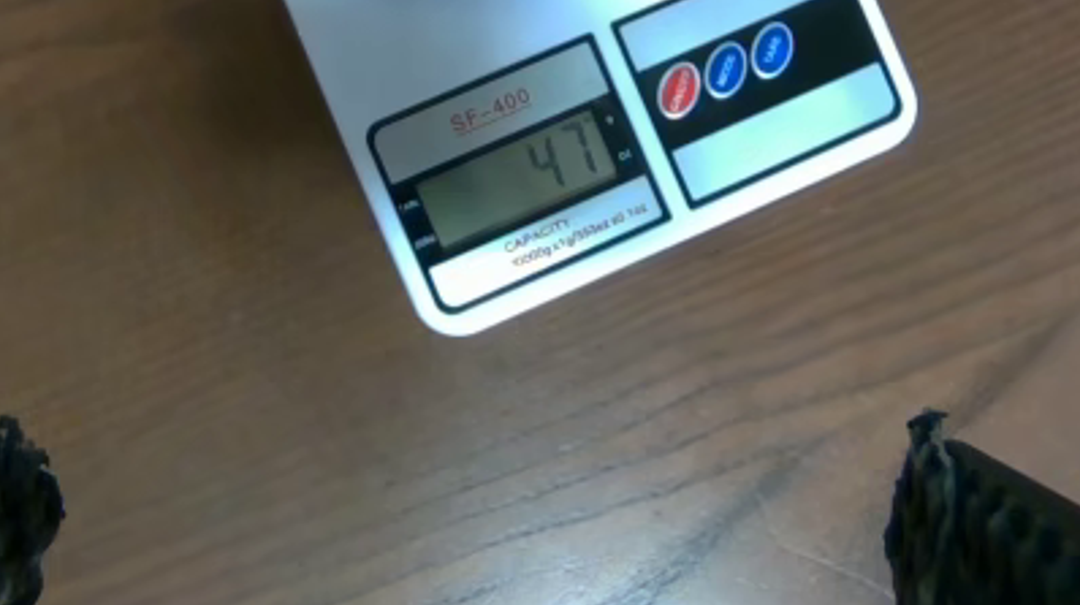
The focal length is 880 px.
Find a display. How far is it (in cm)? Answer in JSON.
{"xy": [541, 166], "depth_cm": 24.1}
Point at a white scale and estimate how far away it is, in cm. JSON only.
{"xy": [609, 66], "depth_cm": 24.3}
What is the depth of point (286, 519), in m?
0.24
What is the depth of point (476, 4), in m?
0.24
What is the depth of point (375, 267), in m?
0.25
